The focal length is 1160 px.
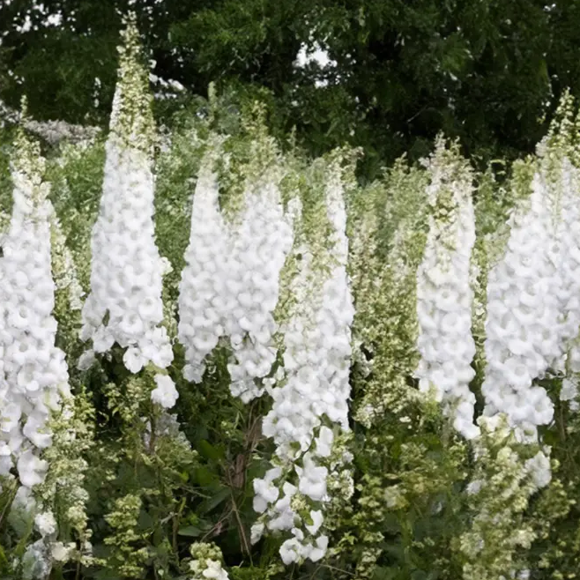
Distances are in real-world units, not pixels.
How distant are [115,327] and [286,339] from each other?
86cm

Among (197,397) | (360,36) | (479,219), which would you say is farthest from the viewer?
(360,36)

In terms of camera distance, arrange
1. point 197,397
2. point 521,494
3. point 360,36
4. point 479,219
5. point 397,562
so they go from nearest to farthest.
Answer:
point 521,494, point 397,562, point 197,397, point 479,219, point 360,36

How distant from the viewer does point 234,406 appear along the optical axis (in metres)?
4.35

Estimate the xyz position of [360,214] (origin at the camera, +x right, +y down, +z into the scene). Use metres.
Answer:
(0.41, -0.44, 6.70)

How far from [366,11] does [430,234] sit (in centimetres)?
991

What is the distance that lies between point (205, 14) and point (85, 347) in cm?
921

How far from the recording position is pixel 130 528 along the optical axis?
3.39 meters

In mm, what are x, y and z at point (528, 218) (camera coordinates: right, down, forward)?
(844, -254, 4098)

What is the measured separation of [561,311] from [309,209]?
107 centimetres

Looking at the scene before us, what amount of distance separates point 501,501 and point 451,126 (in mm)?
12083

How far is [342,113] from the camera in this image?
1337 centimetres

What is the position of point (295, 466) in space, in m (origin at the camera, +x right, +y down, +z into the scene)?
(0.02, 0.56, 3.64)

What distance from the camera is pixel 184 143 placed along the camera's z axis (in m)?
8.85

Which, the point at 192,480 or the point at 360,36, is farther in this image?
the point at 360,36

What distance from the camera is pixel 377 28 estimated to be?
46.2ft

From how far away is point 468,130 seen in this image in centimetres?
1563

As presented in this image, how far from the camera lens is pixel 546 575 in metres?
3.59

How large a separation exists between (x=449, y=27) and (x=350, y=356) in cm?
1166

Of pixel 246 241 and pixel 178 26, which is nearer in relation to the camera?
pixel 246 241

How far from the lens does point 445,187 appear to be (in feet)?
13.6

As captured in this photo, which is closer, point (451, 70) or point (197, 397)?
point (197, 397)

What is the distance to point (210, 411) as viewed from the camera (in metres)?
4.66
